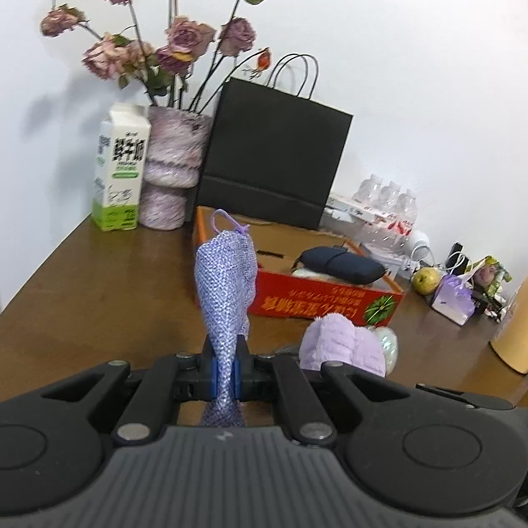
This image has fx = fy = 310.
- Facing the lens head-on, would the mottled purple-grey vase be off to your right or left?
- right
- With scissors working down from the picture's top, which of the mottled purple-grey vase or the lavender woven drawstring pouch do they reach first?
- the mottled purple-grey vase
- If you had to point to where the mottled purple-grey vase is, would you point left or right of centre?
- left
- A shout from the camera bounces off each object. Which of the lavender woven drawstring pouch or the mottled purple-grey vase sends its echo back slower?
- the mottled purple-grey vase
